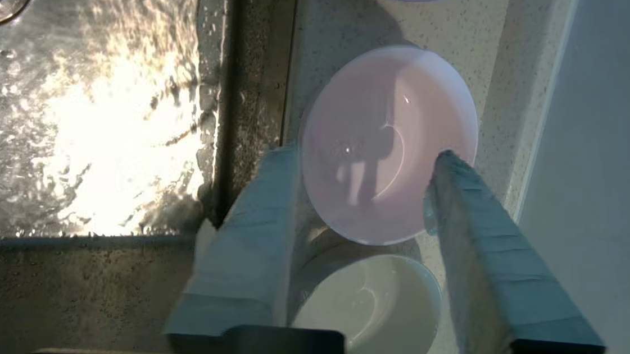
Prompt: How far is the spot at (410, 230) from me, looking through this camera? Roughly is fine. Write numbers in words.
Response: two hundred fifty-eight millimetres

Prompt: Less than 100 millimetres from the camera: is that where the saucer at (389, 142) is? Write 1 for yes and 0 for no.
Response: 0

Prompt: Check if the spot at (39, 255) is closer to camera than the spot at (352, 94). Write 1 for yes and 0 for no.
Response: 0

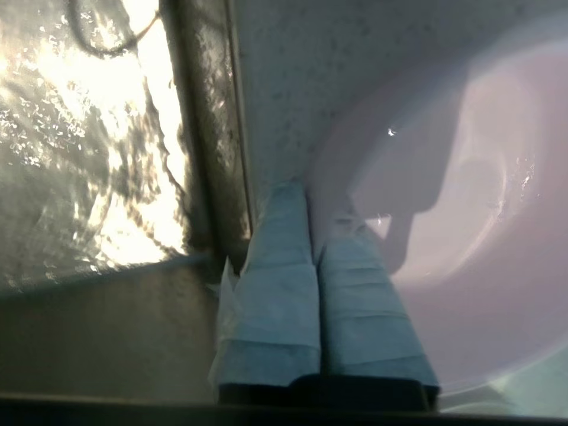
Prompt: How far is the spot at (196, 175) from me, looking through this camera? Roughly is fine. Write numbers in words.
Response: three hundred sixty-six millimetres

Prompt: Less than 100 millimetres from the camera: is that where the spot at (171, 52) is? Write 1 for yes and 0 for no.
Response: 0

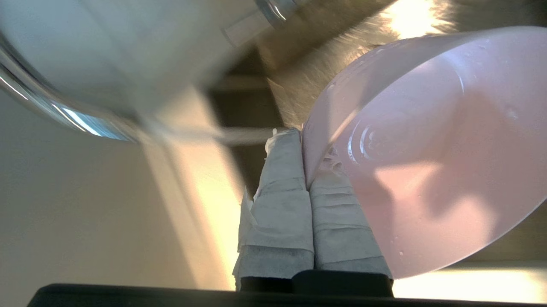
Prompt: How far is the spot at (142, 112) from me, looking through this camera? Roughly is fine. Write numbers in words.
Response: six hundred thirteen millimetres

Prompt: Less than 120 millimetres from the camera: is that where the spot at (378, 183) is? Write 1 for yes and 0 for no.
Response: 0

